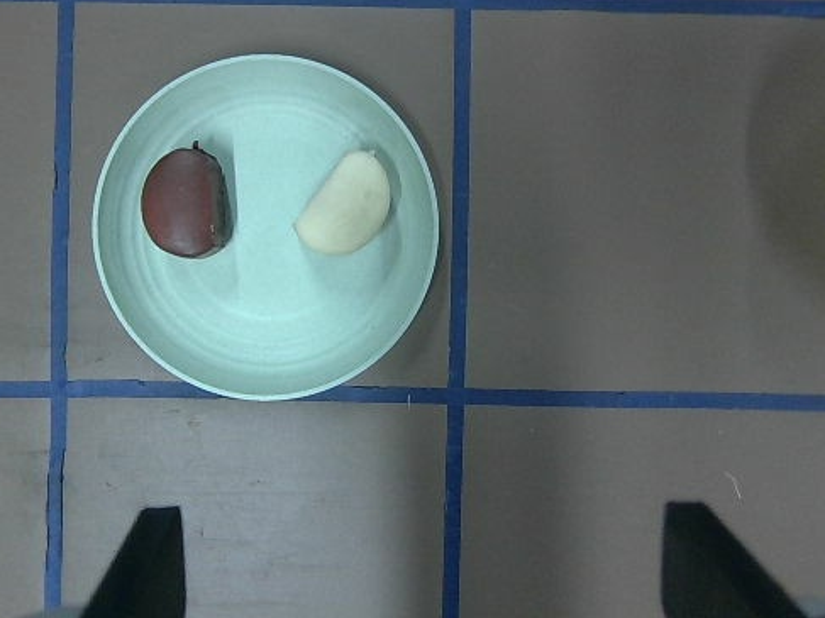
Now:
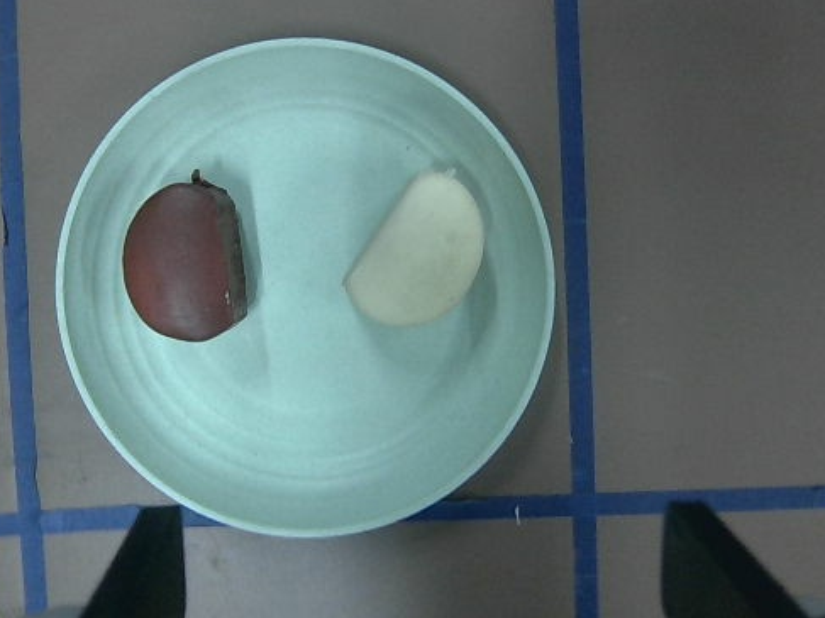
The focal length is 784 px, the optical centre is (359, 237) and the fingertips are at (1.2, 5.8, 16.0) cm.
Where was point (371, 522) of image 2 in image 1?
[303, 391]
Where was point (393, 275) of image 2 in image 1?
[326, 218]
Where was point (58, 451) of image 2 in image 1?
[83, 338]
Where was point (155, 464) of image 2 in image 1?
[153, 345]
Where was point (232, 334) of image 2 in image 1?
[214, 260]
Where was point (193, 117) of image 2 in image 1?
[196, 105]
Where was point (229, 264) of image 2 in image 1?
[215, 207]
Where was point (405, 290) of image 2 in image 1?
[334, 229]
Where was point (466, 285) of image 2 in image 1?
[376, 229]
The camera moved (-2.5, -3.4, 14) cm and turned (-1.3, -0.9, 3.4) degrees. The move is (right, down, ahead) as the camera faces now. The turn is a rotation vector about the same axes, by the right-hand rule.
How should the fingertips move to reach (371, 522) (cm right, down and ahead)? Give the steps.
Same point in image 1: (303, 391)
Lens distortion: small
Corrected for the turn = (303, 391) rotated by (1.3, 0.9, -3.4) degrees = (324, 375)
Parallax in y = 375 - 522 = -147 px
Pixels from centre = 375 - 237 = 138 px
Depth = (focal length * move down - pixels from centre * move ahead) / parallax = (784 * (-3.4) - 138 * 14) / (-147) = (-2665.6 - 1932) / (-147) = -4597.6 / (-147) = 31.3 cm
Right of the camera = (x - centre x) * depth / focal length = (371 - 359) * 31.3 / 784 = 0.5 cm
Down from the camera = (y - centre y) * depth / focal length = (522 - 237) * 31.3 / 784 = 11.4 cm
Offset = (right, down, depth) - fingertips = (0.5, 11.4, 31.3) - (1.2, 5.8, 16.0) = (-0.7, 5.6, 15.3) cm
If I closed now, would that point be between the fingertips? no
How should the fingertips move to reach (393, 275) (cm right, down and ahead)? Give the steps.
Same point in image 1: (326, 218)
Lens distortion: small
Corrected for the turn = (326, 218) rotated by (1.3, 0.9, -3.4) degrees = (337, 202)
Parallax in y = 202 - 275 = -73 px
Pixels from centre = 202 - 237 = -35 px
Depth = (focal length * move down - pixels from centre * move ahead) / parallax = (784 * (-3.4) - (-35) * 14) / (-73) = (-2665.6 - (-490)) / (-73) = -2175.6 / (-73) = 29.8 cm
Right of the camera = (x - centre x) * depth / focal length = (393 - 359) * 29.8 / 784 = 1.3 cm
Down from the camera = (y - centre y) * depth / focal length = (275 - 237) * 29.8 / 784 = 1.4 cm
Offset = (right, down, depth) - fingertips = (1.3, 1.4, 29.8) - (1.2, 5.8, 16.0) = (0.1, -4.4, 13.8) cm
If I closed now, would that point be between the fingertips? no
